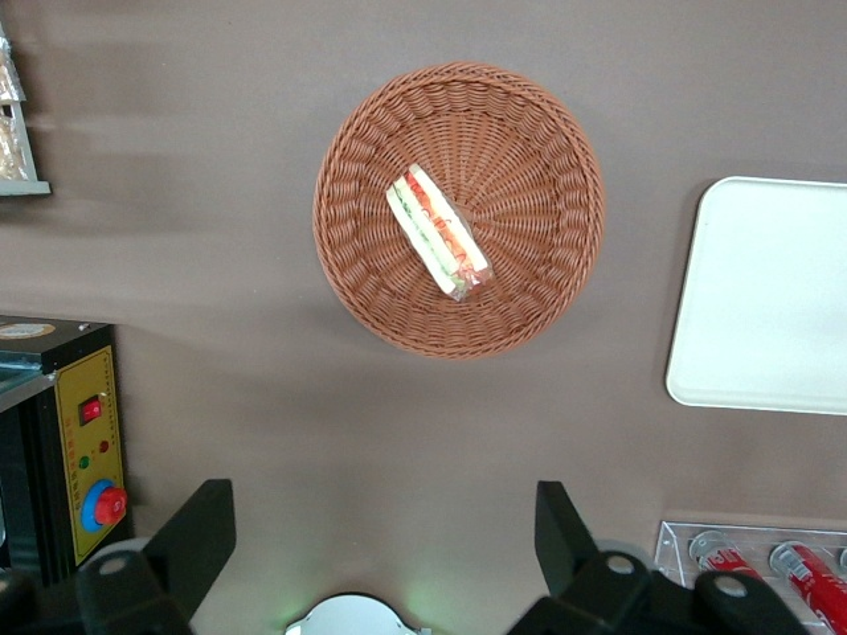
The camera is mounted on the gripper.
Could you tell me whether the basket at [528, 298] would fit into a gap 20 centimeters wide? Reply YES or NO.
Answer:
NO
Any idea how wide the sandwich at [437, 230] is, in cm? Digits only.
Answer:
5.2
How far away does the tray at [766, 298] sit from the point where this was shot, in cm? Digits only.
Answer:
58.6
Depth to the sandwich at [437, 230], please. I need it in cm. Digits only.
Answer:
48.2
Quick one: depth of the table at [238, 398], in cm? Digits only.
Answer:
63.1
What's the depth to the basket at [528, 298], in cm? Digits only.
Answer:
56.5
